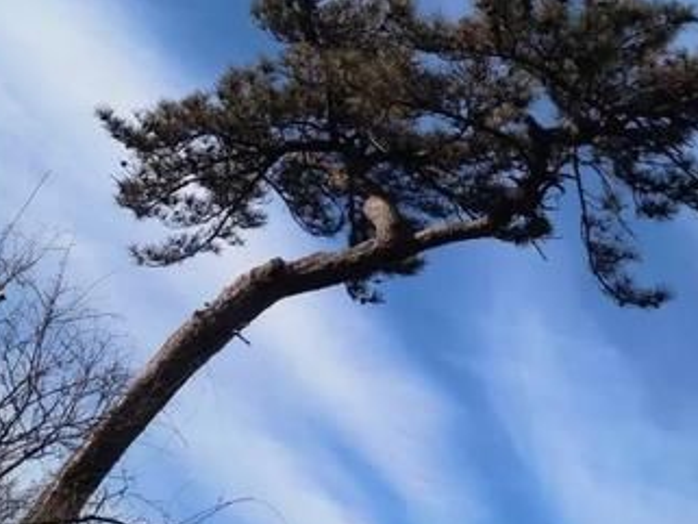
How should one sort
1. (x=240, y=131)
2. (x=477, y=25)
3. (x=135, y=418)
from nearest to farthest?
(x=135, y=418), (x=477, y=25), (x=240, y=131)

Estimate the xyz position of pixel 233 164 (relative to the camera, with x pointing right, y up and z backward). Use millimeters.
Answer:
(-974, 832, -10088)

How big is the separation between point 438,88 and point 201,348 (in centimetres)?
247

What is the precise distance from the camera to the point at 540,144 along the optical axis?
324 inches

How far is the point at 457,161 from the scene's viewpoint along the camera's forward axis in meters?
9.37

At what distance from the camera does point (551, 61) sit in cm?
780

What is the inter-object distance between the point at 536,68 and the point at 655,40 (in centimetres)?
79

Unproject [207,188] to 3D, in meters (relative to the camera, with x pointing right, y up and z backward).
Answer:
(-1.23, 0.65, -10.38)

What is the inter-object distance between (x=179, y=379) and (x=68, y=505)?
2558 mm

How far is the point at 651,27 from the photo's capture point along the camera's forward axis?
301 inches

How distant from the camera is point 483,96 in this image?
841 cm

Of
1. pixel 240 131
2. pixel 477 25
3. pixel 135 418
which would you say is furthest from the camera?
pixel 240 131

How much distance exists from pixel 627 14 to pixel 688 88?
2.48 feet

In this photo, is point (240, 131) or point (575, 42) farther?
point (240, 131)

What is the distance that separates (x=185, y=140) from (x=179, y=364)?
2437 mm

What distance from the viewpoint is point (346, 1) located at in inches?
381

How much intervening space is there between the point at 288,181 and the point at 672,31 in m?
3.85

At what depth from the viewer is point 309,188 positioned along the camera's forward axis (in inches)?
410

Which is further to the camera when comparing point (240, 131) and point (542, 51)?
point (240, 131)

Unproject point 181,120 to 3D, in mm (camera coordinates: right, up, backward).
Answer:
(-1368, 1159, -9719)

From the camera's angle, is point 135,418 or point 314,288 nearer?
point 135,418

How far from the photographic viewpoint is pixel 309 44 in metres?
9.46

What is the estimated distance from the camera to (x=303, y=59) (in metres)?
9.12
